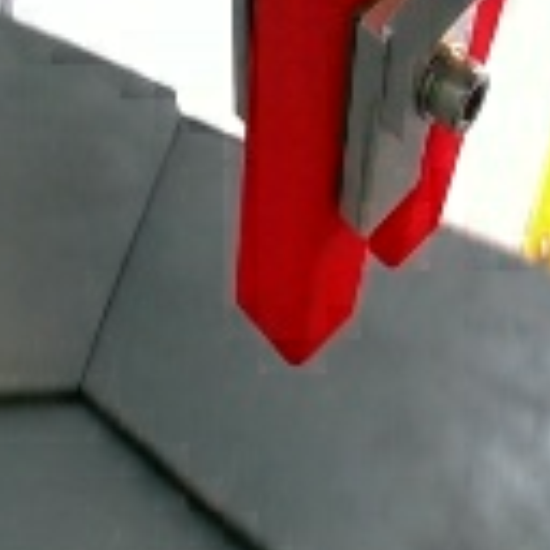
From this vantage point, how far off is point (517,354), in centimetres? 35.8 cm
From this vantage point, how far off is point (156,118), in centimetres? 55.1 cm
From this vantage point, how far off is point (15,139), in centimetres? 43.4 cm
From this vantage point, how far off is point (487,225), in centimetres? 51.0 cm
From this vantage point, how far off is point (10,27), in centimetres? 45.9 cm
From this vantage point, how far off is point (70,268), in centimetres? 44.0 cm
